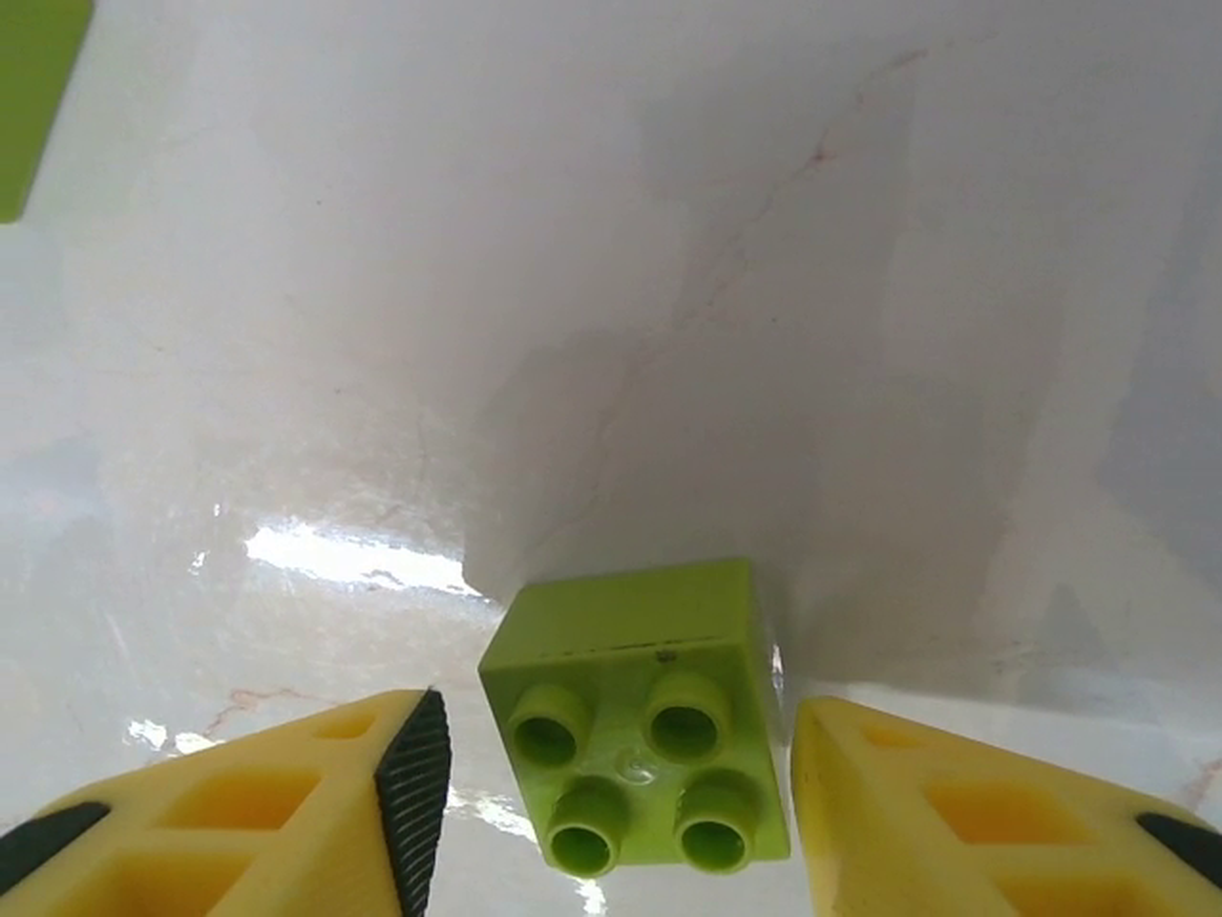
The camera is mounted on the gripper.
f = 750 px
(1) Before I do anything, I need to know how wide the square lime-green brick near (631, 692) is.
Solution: 3.1 cm
